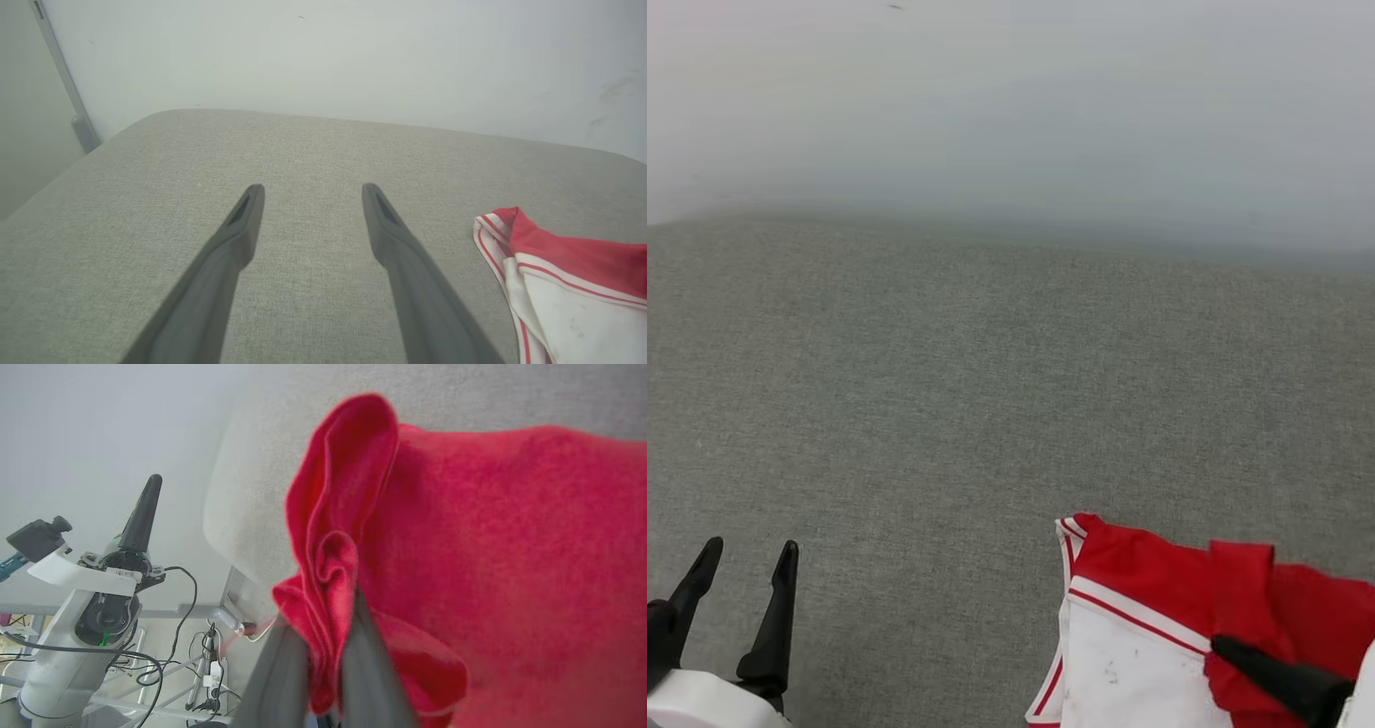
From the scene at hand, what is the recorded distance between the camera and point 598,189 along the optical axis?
35.7 cm

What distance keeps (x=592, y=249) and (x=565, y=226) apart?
4.0 cm

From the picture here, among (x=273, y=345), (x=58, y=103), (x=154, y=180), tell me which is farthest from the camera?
(x=58, y=103)

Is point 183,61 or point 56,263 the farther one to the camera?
point 183,61

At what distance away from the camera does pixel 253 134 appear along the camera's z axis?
0.40m

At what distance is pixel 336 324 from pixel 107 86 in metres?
0.81

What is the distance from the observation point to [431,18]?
1.773ft

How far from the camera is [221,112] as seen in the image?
48.4cm

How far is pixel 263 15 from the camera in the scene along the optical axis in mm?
543

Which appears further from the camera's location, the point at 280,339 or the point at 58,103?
the point at 58,103

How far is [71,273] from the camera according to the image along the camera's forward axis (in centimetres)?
19.5

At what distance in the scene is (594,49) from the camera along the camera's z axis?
0.56 meters

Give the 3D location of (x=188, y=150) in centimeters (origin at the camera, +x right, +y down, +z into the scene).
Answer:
(-18.7, -3.1, 34.2)

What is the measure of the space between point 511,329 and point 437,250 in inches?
3.21

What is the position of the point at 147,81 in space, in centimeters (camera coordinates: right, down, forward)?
(-45.3, -23.9, 62.5)

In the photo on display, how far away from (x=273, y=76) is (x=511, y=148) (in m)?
0.54

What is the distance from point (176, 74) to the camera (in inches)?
24.23

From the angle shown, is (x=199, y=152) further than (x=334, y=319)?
Yes

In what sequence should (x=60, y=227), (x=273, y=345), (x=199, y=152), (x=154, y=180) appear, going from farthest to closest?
(x=199, y=152)
(x=154, y=180)
(x=60, y=227)
(x=273, y=345)

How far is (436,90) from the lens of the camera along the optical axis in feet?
2.06

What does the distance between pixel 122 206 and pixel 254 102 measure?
0.46 meters

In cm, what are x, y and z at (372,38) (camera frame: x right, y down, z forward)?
(11.2, -31.1, 56.4)

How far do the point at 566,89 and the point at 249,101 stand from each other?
2.718ft
